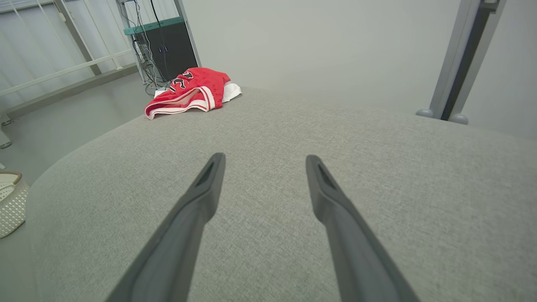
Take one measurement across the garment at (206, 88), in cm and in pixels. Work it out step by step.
True size ~ 18.5 cm
Edges: (158, 95), (236, 84)
Size in the image = sqrt((236 - 158)**2 + (95 - 84)**2) = 79 px
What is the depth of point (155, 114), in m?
0.438
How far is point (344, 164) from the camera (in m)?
0.232
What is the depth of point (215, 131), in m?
0.339
